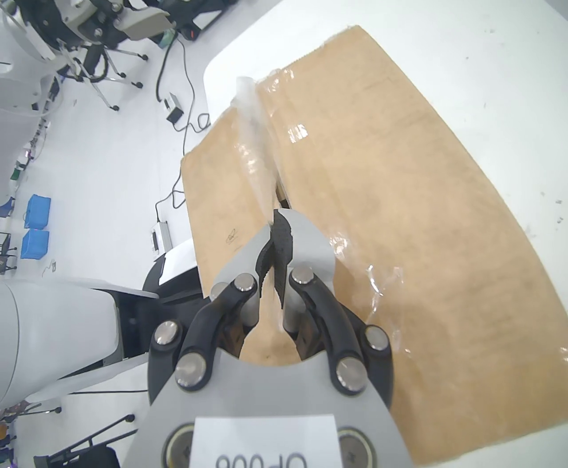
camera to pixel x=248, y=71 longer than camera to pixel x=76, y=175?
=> No
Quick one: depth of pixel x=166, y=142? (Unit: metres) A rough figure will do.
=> About 1.7 metres
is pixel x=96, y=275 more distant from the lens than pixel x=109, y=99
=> No
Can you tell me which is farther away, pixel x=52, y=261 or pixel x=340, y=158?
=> Pixel x=52, y=261
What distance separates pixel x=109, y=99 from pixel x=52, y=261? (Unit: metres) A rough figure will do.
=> About 2.0 metres
